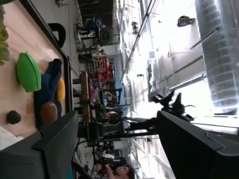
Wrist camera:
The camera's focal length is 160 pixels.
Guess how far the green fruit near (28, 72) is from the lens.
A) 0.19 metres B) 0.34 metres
B)
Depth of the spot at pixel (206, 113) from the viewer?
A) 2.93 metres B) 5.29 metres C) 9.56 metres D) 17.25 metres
A)
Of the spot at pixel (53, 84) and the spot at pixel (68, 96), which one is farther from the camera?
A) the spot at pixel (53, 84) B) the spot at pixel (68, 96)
B)
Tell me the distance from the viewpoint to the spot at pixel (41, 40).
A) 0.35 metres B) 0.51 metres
B)
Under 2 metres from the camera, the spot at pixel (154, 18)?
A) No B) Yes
A)
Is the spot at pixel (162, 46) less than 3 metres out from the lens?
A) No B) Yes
A)
